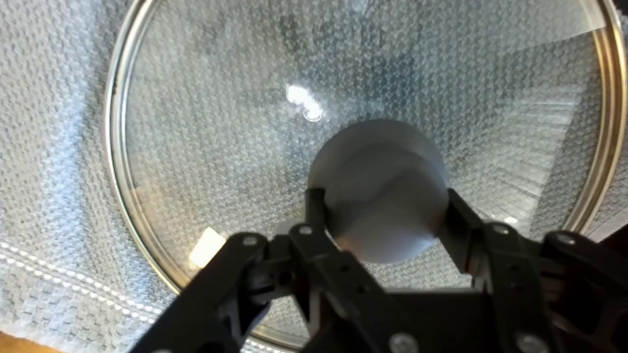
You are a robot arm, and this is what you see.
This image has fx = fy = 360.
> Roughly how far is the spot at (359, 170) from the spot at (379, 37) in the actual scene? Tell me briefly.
The distance is about 0.077 m.
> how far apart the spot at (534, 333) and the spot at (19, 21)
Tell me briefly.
Approximately 0.235 m.
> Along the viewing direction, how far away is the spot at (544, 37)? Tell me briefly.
Somewhere near 0.179 m.
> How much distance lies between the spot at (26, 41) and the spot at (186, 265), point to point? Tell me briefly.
About 0.142 m apart.
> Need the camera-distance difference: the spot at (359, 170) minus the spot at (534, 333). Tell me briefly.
Around 0.070 m deeper.
